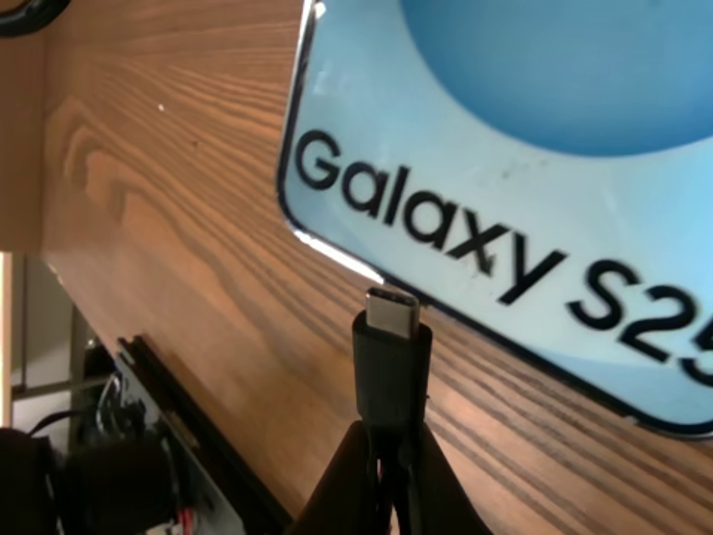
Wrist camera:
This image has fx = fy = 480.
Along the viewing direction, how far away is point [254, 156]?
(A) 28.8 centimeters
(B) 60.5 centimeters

A

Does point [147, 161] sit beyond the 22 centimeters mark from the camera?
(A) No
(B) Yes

B

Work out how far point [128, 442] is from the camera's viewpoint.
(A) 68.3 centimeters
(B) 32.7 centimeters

B

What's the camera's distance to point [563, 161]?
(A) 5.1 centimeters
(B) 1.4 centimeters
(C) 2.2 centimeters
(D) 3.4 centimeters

A

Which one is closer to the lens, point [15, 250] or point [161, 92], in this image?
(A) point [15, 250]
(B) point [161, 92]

B

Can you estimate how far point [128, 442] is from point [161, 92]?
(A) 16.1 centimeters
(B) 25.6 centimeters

B

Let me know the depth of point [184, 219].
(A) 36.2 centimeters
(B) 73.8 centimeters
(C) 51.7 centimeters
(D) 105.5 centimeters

A

